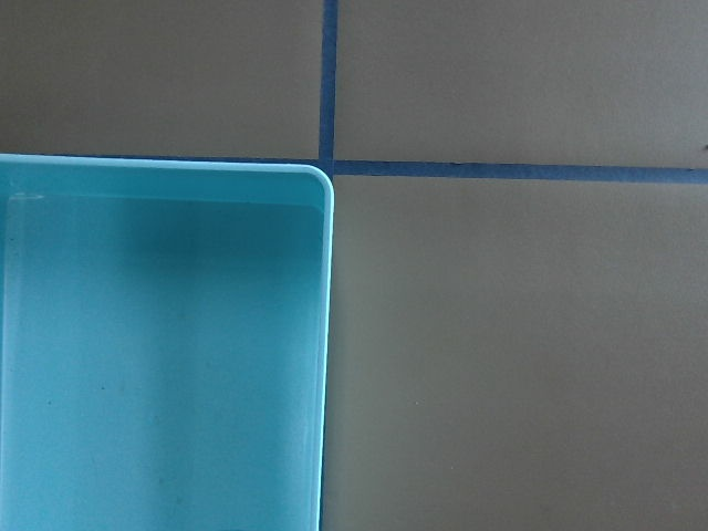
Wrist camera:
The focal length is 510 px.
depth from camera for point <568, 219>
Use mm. 358 mm.
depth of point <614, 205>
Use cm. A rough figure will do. 36 cm.
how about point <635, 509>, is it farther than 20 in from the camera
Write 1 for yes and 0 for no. 0
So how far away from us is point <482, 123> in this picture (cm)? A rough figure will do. 36 cm.
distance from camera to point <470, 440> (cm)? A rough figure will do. 36 cm.
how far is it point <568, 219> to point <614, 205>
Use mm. 34 mm.
